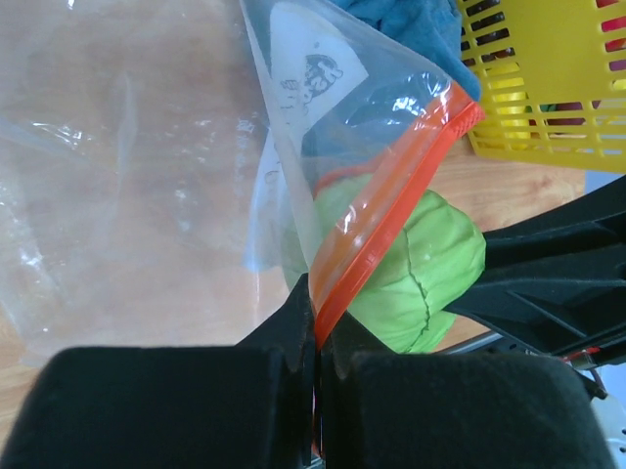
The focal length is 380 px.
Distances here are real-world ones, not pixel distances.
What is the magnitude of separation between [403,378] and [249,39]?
35.3cm

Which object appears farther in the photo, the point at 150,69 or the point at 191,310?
the point at 191,310

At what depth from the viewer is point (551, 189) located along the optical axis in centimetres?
58.0

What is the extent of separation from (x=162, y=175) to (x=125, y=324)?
139mm

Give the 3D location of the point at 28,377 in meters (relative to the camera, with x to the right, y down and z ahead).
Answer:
(-0.242, 0.117, 0.314)

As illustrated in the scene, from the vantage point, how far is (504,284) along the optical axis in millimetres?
168

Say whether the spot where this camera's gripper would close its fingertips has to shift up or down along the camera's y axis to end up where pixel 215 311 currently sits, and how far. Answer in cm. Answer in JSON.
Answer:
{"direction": "down", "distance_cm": 5.4}

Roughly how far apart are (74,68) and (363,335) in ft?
1.09

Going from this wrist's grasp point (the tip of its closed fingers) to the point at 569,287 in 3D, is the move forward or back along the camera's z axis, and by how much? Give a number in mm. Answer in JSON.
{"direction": "forward", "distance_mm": 20}

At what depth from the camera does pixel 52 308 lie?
0.32 m

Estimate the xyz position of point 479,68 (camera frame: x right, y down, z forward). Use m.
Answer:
(0.169, -0.178, 0.398)

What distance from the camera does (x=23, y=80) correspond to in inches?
11.26

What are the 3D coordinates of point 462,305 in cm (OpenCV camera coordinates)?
(6.8, 3.2, 18.1)

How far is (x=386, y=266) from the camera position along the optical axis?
5.52 inches

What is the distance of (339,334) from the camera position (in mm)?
90

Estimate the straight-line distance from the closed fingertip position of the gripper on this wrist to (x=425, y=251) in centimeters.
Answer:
4.4

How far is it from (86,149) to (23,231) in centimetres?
8.0

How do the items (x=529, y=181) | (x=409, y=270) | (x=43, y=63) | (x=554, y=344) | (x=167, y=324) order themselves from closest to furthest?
1. (x=409, y=270)
2. (x=554, y=344)
3. (x=43, y=63)
4. (x=167, y=324)
5. (x=529, y=181)

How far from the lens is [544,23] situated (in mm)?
316

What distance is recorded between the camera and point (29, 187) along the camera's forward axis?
0.973 ft

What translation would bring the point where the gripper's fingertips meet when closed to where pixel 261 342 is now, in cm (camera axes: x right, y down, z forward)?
(-1.2, 0.4, -6.6)

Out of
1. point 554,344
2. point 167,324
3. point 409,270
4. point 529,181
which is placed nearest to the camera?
point 409,270

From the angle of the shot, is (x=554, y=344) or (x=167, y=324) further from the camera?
(x=167, y=324)

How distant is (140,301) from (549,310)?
319mm

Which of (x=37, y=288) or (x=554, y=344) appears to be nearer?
(x=554, y=344)

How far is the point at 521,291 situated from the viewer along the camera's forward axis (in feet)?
0.57

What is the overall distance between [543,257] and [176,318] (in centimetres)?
30.9
